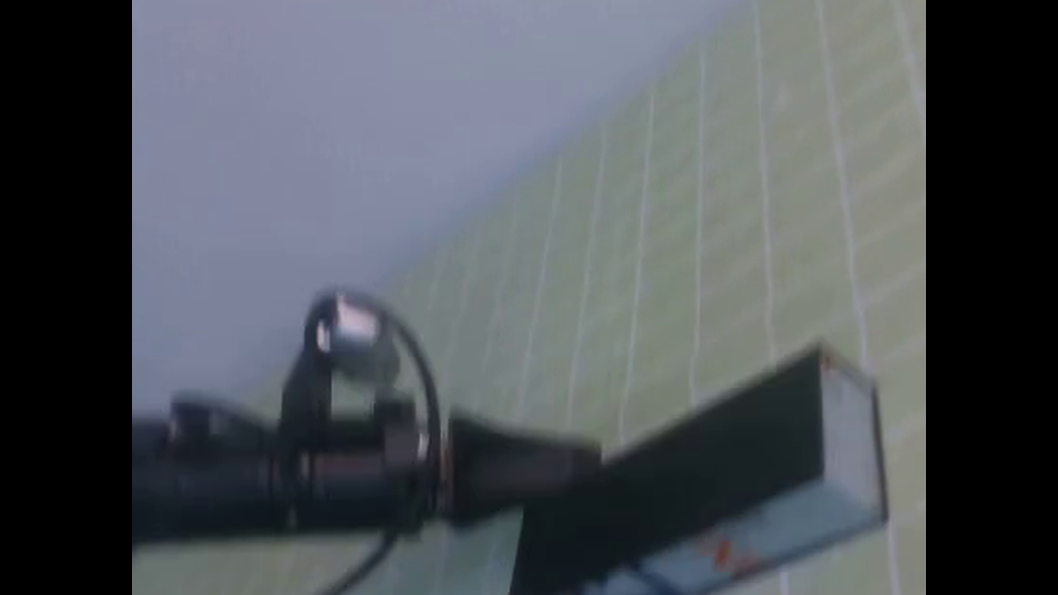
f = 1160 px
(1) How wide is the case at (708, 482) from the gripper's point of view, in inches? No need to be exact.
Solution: Approximately 3 in
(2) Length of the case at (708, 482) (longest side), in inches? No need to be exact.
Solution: Approximately 7 in
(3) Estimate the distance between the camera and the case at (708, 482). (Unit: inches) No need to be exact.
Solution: Approximately 18 in
